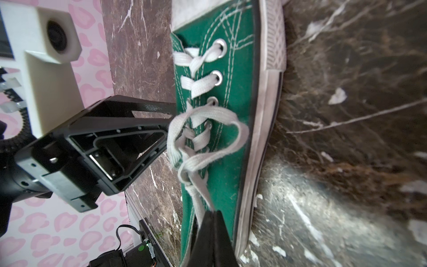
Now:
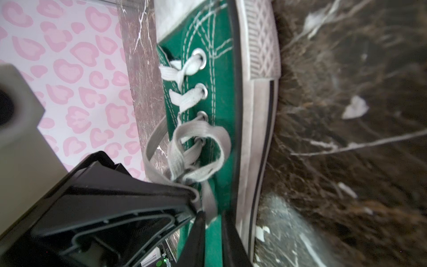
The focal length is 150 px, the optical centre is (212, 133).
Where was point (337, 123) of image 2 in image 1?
[324, 107]
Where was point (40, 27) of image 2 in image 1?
out of view
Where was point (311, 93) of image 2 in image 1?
[307, 84]
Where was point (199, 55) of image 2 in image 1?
[220, 45]
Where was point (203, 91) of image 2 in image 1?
[217, 78]
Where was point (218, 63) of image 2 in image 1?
[239, 54]
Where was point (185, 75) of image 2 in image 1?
[204, 62]
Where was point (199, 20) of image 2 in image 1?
[225, 14]
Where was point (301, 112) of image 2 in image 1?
[298, 99]
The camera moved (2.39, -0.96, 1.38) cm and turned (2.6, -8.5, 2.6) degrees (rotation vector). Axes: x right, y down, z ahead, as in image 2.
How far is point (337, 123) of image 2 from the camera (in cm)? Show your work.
Match in image 1: (324, 107)
Lens distortion: small
Without the rotation = (324, 107) rotated by (-2.6, 8.5, -2.6) degrees = (361, 105)
Shift in x = 361 - 337 = 24 px
Pixels from centre = 361 - 212 = 149 px
Depth = (focal length · move right - pixels from centre · move ahead) / shift = (150 · 2.39 - 149 · 1.38) / 24 = (358.5 - 205.62) / 24 = 152.88 / 24 = 6.4 cm
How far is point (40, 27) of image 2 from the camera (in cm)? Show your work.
Match in image 1: out of view, so can't triangulate
Depth by eye ≈ 44.9 cm
